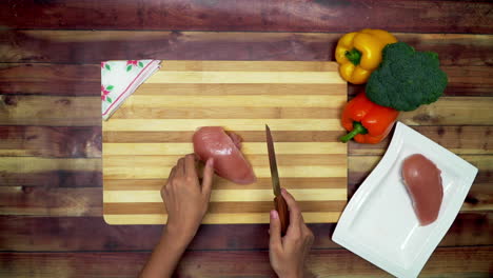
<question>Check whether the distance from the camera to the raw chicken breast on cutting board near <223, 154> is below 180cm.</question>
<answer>yes</answer>
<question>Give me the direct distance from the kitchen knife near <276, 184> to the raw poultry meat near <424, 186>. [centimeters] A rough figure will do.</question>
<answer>~30cm</answer>
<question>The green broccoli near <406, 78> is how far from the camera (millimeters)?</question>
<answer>~845mm</answer>
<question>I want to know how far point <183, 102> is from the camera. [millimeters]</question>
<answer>~933mm</answer>
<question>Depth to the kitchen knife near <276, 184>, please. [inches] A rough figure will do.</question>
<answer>~33in</answer>
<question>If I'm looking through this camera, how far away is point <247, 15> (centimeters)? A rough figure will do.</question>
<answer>~96cm</answer>
